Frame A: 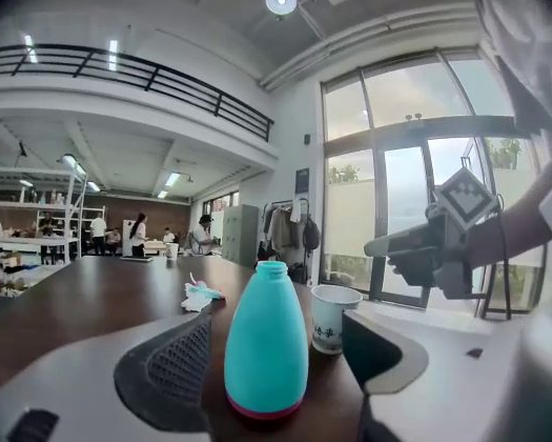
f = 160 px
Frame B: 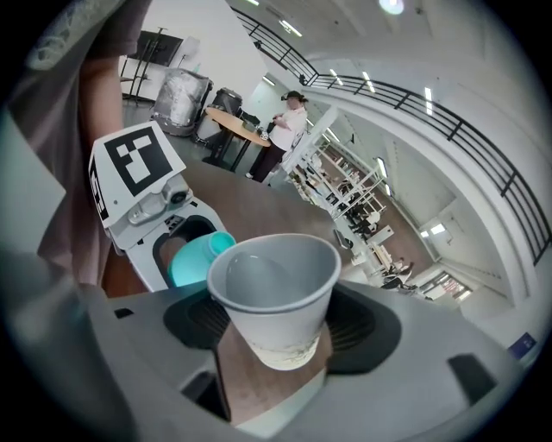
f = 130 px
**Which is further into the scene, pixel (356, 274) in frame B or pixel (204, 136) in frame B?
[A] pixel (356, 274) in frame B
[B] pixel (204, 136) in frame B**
B

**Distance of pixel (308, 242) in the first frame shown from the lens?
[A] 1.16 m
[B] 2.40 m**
B

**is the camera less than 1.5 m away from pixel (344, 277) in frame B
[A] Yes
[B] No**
A

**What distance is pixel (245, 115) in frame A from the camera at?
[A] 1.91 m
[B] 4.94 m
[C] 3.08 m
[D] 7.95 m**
C

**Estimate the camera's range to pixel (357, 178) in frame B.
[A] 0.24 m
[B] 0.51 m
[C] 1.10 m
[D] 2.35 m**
D

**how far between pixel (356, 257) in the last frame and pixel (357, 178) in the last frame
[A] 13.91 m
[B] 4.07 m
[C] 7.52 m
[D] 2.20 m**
D

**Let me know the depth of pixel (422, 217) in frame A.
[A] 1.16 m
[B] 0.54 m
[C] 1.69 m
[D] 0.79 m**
C

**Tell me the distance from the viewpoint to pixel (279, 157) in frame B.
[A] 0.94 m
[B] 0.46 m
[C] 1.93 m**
C

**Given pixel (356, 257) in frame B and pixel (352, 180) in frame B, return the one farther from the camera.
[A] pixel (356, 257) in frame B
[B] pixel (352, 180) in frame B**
B

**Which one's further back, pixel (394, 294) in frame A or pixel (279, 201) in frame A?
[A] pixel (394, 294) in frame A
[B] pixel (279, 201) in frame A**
B

